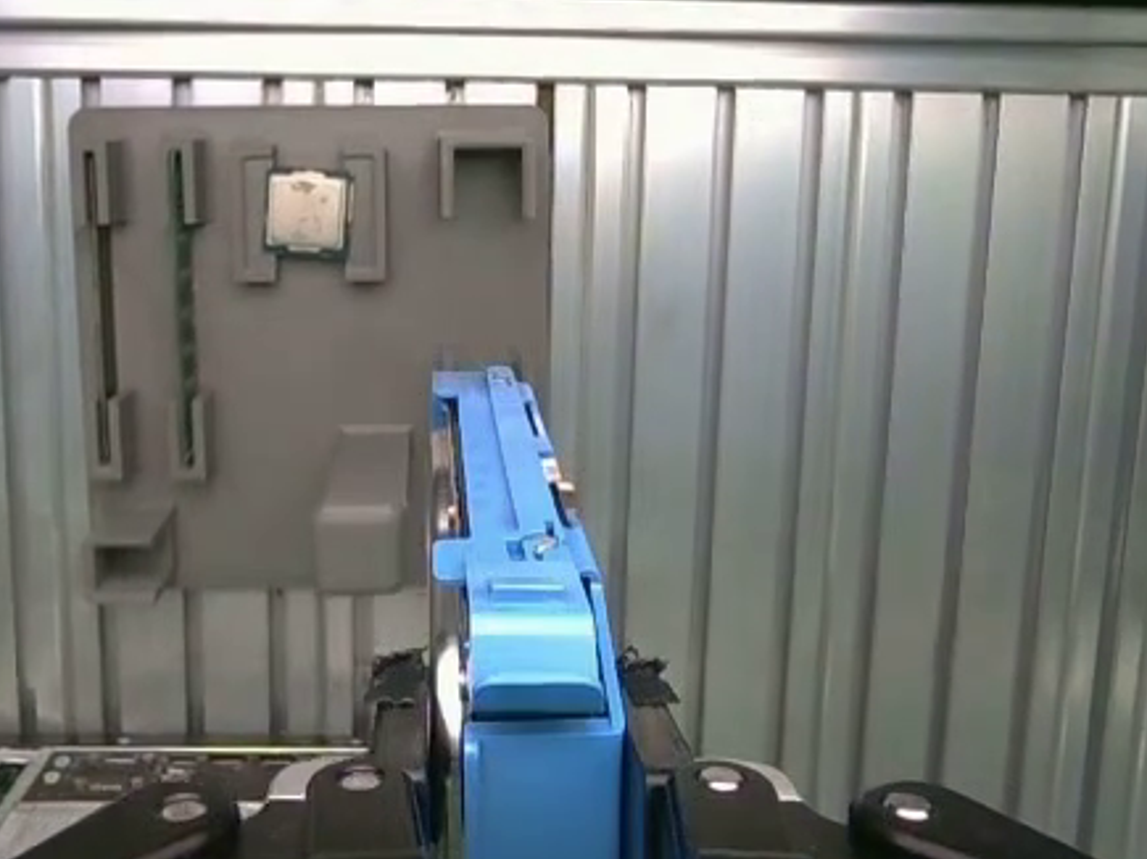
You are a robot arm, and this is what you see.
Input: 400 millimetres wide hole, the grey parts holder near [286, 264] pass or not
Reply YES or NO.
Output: YES
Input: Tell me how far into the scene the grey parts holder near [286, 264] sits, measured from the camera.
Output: Around 45.3 centimetres.
